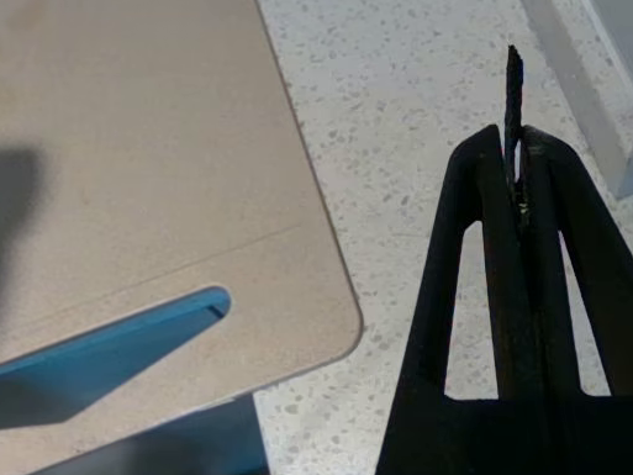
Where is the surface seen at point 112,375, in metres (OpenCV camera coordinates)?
(-0.082, 0.056, 0.348)

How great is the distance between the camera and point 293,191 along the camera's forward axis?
0.361m

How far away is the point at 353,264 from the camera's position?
0.345 meters

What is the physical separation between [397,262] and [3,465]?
0.577 ft

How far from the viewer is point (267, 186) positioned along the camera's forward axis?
0.363 m

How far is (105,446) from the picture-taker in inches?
13.37

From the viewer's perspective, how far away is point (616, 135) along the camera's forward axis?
30.6 centimetres

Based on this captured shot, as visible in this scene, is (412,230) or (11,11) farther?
(11,11)

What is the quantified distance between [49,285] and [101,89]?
3.84 inches

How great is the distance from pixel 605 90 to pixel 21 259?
0.858 ft

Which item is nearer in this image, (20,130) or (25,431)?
(25,431)

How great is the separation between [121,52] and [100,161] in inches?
2.33

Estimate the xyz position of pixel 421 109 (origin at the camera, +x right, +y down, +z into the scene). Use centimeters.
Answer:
(4.9, -6.0, 36.6)

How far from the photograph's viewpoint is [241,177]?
0.368 metres

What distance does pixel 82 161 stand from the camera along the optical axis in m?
0.384

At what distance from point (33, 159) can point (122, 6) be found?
90 millimetres

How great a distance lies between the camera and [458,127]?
359mm

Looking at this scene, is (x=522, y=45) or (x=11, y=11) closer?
(x=522, y=45)

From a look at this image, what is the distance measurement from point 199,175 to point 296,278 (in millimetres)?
69

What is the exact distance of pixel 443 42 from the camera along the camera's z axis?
14.88 inches

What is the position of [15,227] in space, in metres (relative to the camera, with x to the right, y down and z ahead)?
(-0.132, -0.005, 0.378)
